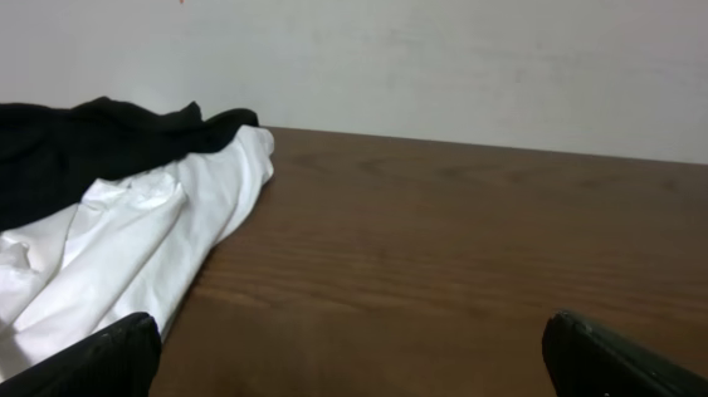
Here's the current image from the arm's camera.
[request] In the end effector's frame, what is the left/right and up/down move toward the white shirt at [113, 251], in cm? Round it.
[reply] You'd move 17 centimeters to the left and 10 centimeters down.
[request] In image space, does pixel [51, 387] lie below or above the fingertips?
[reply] Pixel [51, 387] appears below the fingertips in the image.
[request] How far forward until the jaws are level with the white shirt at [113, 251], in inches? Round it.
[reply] Approx. 7 inches.
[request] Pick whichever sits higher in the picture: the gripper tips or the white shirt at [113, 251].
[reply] In the picture, the white shirt at [113, 251] appears higher than the gripper tips.
